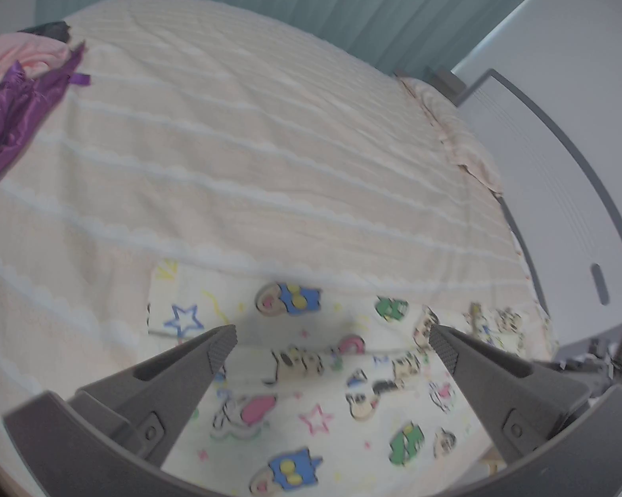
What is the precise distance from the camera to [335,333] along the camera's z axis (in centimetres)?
18.4

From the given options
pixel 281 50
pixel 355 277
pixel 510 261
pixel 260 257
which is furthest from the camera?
pixel 510 261

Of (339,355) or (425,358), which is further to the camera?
(425,358)

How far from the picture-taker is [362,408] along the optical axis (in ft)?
0.513

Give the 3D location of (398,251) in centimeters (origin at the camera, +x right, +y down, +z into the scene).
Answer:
(12.3, 0.6, 27.3)

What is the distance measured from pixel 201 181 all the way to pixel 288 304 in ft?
0.493

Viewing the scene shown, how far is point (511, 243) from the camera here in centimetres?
58.2

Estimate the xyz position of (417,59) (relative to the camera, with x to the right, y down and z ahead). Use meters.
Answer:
(0.714, -1.309, 0.952)

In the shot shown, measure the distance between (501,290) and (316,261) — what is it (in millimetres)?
502

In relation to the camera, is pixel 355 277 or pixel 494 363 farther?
pixel 355 277

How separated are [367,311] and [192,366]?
178 mm

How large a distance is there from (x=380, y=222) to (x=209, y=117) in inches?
10.97

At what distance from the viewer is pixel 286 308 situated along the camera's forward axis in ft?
0.579

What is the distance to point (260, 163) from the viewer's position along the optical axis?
234 mm

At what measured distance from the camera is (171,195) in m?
0.175

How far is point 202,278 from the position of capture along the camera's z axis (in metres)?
0.158

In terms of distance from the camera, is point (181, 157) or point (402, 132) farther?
point (402, 132)

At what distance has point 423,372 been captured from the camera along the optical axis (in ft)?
0.643

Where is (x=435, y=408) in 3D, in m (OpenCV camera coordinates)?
(0.138, 0.191, 0.179)

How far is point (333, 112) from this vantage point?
0.360m

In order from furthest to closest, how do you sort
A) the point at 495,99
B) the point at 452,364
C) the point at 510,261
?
the point at 495,99, the point at 510,261, the point at 452,364

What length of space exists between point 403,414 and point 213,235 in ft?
0.840

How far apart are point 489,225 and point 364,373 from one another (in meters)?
0.647
